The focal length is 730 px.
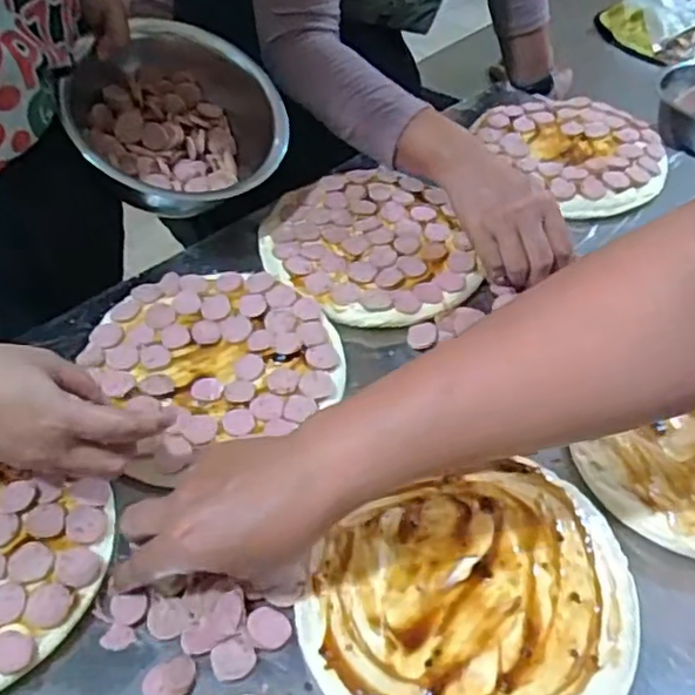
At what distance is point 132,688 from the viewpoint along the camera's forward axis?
16.18 inches

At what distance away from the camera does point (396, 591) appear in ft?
1.45

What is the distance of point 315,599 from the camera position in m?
0.44

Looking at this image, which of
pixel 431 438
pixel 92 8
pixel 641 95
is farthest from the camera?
pixel 641 95

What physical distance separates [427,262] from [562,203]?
0.17 m

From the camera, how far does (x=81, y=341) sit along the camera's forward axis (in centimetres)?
60.8

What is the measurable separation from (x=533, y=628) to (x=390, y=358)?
249mm

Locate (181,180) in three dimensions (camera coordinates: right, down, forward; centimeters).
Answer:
(-15.1, -15.2, 66.8)

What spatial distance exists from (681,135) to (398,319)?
46.4cm

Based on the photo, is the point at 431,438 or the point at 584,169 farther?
the point at 584,169

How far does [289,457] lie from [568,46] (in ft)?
3.45

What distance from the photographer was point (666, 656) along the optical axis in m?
0.42

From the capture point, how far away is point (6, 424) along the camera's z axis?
0.40 m

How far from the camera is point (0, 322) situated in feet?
1.93

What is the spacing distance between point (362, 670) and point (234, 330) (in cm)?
28.4

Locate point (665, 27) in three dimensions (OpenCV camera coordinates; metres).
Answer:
(0.493, -0.497, 1.145)

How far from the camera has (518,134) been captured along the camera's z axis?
2.584ft

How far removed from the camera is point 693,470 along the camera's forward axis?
19.63 inches

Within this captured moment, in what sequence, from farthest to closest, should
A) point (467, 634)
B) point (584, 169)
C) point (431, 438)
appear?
point (584, 169) → point (467, 634) → point (431, 438)

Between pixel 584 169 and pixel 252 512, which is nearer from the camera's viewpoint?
pixel 252 512

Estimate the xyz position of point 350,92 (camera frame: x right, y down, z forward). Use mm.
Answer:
(3, -230, 663)

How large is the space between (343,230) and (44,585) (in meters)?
0.39

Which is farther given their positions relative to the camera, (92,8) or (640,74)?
(640,74)
